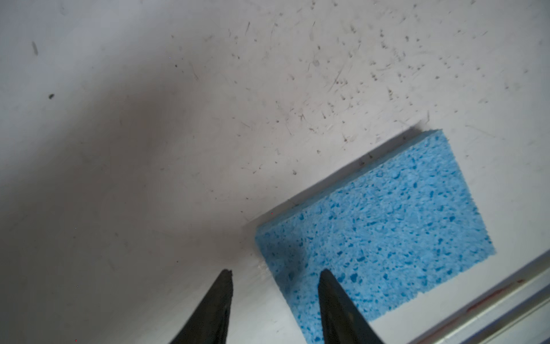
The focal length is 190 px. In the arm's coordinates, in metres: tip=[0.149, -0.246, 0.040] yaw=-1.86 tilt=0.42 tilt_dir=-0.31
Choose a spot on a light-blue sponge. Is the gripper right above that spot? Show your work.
Light-blue sponge: at (392, 228)
Going straight down, the gripper lands at: (273, 258)
Gap right in the picture ≈ 0.069 m
Gap up in the picture ≈ 0.017 m
Picture right, in the arm's axes = (cos(yaw), sin(yaw)) = (cos(-1.86), sin(-1.86)) = (-0.285, -0.958)
Picture up, in the arm's axes = (-sin(yaw), cos(yaw)) = (0.958, -0.285)
Move = gap right * picture right + gap up * picture up = 0.069 * (-0.285, -0.958) + 0.017 * (0.958, -0.285) = (-0.003, -0.071) m
Target = tip + move = (0.149, -0.246) + (-0.003, -0.071) = (0.146, -0.317) m
Distance to move = sqrt((-0.003)^2 + (-0.071)^2) = 0.071 m
Lined up (within 0.02 m)? 0.071 >= 0.02, so no
